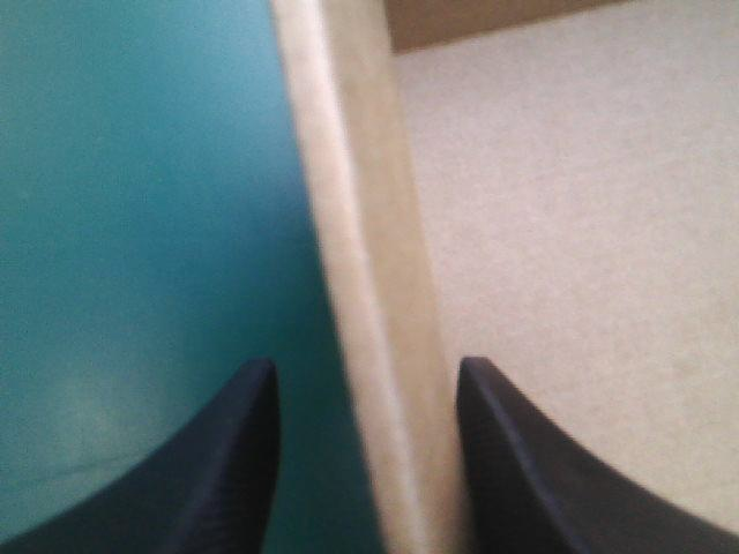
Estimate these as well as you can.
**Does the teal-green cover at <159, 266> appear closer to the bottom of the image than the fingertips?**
No.

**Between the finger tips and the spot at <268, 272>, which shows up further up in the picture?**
In the picture, the spot at <268, 272> appears further up.

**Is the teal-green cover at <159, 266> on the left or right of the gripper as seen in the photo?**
For the teal-green cover at <159, 266>, it's left.

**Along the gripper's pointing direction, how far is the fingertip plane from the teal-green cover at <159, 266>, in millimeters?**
32 mm forward.

